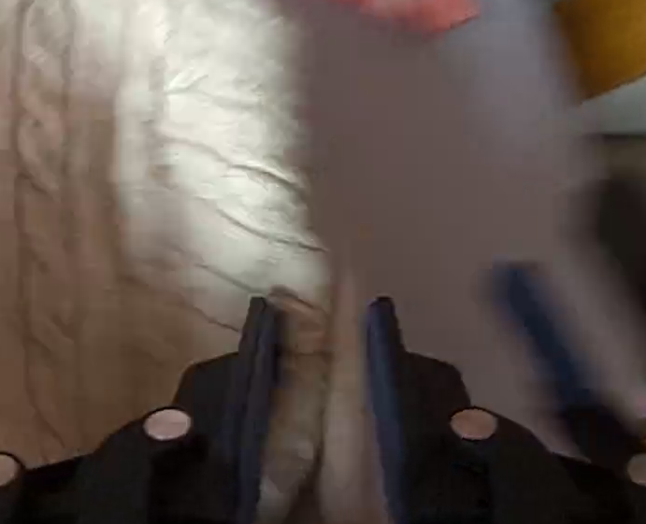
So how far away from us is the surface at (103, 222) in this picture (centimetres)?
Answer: 14.7 centimetres
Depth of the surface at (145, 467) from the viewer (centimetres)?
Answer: 7.3 centimetres
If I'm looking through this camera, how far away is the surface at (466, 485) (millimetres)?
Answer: 78 millimetres
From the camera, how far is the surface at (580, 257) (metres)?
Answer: 0.381 metres
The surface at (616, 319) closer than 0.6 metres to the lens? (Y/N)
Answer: Y
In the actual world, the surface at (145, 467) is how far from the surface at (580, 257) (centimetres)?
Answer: 37.2 centimetres
